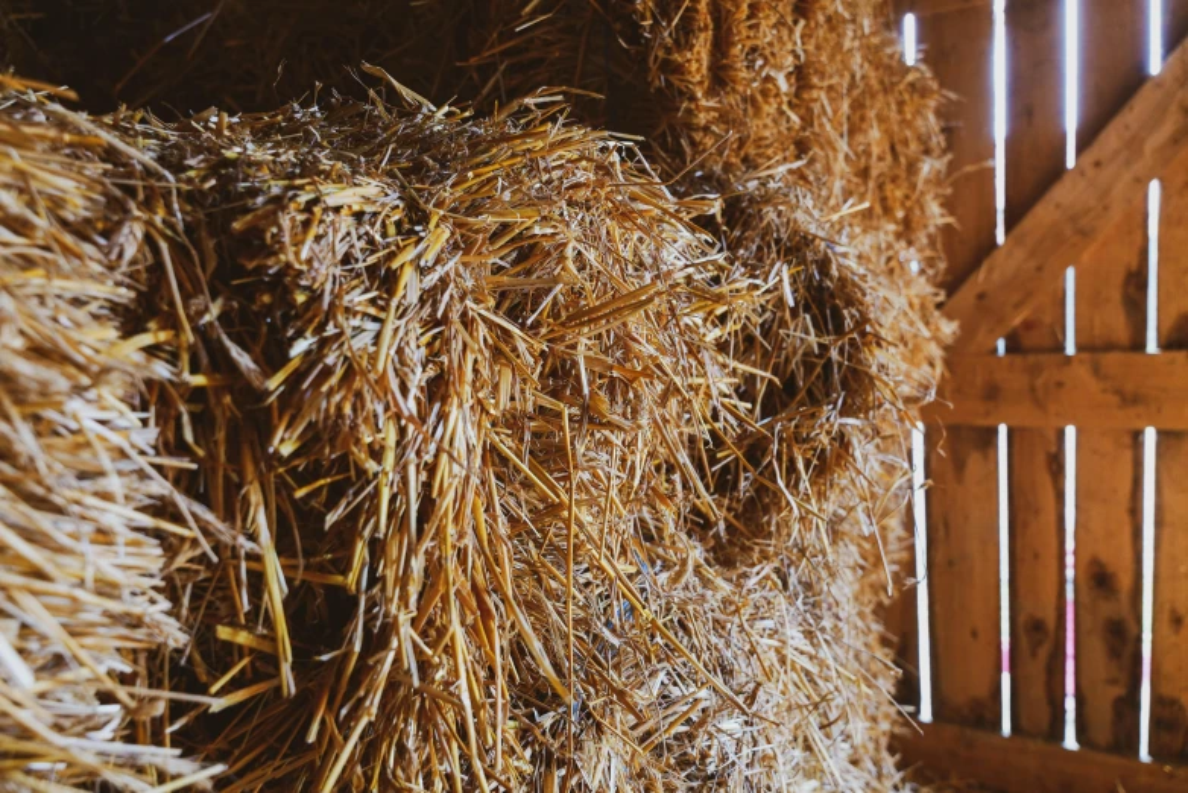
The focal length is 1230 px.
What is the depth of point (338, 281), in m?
0.74
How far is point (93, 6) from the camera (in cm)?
115.9
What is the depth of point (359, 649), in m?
0.76
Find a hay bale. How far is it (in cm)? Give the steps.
Pixel: (488, 468)
Opposite edges: (263, 116), (688, 784)
Size in the image = √((688 - 263)² + (784 - 116)²) = 792 px
Real size ≈ 52.0 cm
Distance from the camera = focal length · real size / size in the image = 1230 · 52.0 / 792 = 80.8 cm
